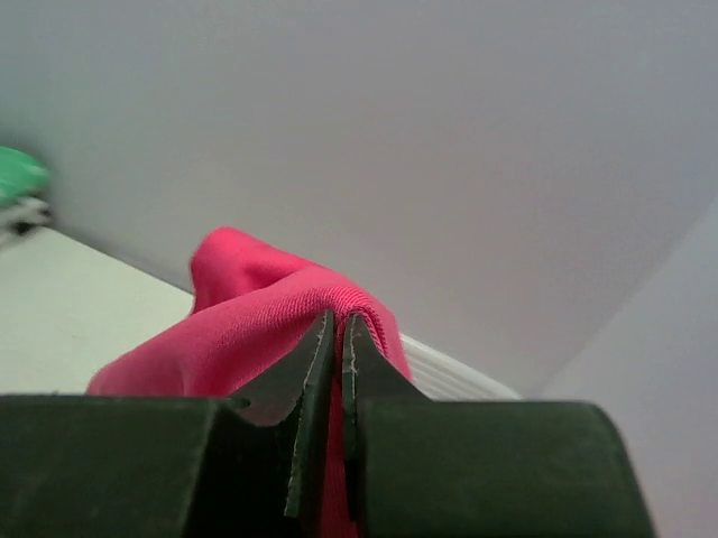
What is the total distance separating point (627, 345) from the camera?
0.54 m

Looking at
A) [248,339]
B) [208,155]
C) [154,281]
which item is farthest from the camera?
[154,281]

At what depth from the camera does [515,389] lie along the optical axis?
69.5 cm

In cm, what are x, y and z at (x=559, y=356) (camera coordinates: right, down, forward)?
(29.6, 12.0, 64.7)

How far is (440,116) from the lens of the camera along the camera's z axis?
0.52 meters

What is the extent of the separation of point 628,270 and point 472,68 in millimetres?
320

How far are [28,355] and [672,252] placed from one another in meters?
0.81

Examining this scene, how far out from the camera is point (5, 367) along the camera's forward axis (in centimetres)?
53.6

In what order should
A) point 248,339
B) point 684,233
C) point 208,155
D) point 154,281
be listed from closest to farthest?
point 248,339 → point 684,233 → point 208,155 → point 154,281

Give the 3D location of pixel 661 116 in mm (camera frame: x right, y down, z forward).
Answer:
(326, -173, 469)

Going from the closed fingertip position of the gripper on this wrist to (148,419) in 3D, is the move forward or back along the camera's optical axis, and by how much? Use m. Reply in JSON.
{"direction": "back", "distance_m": 0.116}

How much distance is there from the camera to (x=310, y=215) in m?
0.63

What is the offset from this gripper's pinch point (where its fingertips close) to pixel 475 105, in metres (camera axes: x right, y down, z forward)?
(0.141, -0.214, 0.358)

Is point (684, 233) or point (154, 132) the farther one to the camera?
point (154, 132)

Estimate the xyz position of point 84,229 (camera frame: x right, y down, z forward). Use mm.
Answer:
(-467, -79, 740)

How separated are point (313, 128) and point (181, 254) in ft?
1.05

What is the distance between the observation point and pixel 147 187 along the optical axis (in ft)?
2.19

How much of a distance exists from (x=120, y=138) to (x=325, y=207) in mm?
322

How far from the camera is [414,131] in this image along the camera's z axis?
1.758 feet

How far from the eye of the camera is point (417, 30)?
1.592 ft

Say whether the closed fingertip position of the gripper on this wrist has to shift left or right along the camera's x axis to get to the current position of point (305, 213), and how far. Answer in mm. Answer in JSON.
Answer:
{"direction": "left", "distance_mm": 70}

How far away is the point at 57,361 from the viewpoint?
56.6cm

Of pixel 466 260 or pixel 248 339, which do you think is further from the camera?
pixel 466 260

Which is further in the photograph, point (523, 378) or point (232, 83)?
point (523, 378)

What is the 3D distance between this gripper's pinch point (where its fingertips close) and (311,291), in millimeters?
16

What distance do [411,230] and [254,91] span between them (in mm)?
272

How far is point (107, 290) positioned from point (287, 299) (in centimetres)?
64.8
